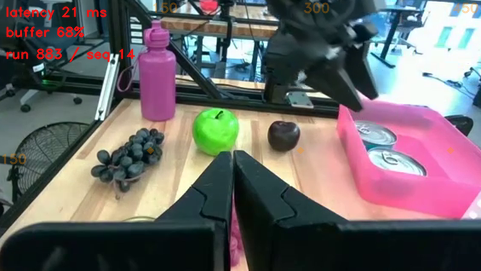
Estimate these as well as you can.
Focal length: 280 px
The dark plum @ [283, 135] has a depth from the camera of 488 mm.
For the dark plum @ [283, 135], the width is 55 mm.
